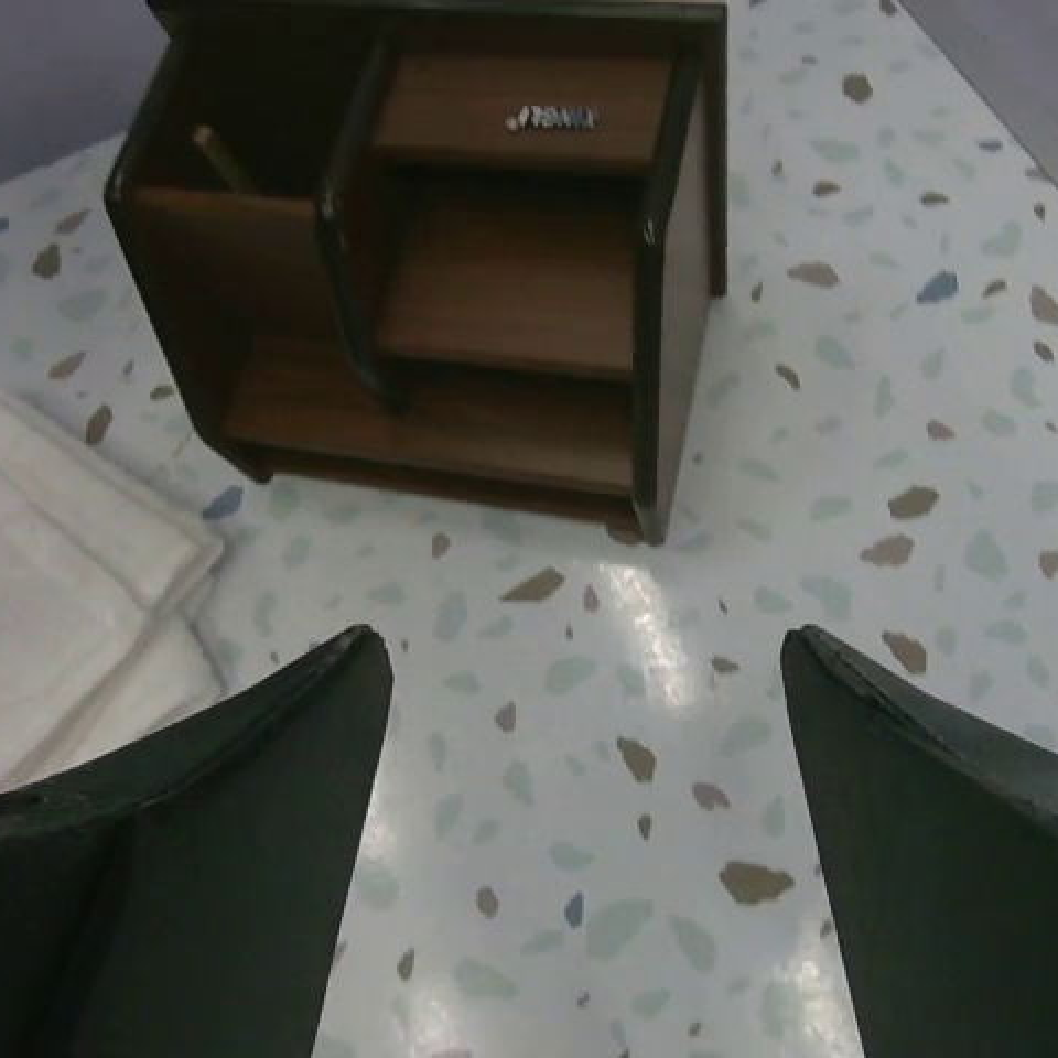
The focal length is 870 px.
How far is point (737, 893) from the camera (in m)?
0.30
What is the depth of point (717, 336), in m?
0.38
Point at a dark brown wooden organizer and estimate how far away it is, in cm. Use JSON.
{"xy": [444, 303], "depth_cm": 29.9}
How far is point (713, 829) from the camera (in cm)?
30.8
